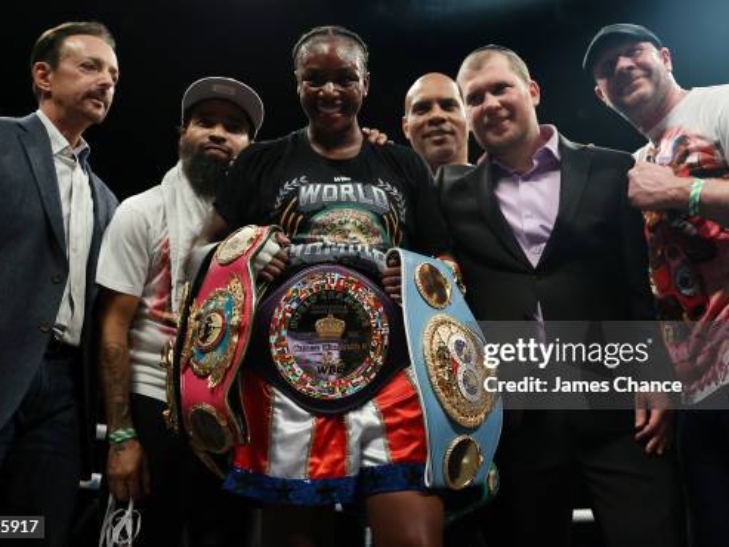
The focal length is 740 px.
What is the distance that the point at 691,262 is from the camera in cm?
193

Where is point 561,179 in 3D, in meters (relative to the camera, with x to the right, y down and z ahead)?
(0.52, -0.25, 1.94)

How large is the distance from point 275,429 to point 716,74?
5.77ft

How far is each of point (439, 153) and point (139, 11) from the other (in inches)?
44.5

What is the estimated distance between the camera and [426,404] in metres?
1.39

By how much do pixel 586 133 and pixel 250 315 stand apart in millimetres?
1534

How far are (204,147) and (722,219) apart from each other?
146 cm

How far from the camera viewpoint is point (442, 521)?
1409mm

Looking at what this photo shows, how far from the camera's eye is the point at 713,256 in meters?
1.90

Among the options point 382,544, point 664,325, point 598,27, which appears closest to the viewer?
point 382,544

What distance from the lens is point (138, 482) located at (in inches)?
72.6

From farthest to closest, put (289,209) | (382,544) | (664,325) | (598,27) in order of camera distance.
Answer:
(598,27)
(664,325)
(289,209)
(382,544)

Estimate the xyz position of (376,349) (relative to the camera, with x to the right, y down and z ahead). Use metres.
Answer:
(0.02, 0.15, 1.49)

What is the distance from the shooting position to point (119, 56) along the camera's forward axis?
2537mm

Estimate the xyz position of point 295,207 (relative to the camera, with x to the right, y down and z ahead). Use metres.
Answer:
(-0.15, -0.14, 1.61)

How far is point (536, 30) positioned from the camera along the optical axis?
247 centimetres

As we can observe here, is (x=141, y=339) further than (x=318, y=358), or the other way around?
(x=141, y=339)

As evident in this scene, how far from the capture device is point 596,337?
1861 mm

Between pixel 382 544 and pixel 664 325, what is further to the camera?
pixel 664 325

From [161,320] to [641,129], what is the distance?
4.87 ft

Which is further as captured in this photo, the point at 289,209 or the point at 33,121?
the point at 33,121

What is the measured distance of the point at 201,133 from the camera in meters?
2.23

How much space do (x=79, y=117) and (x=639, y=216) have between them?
1.61 m
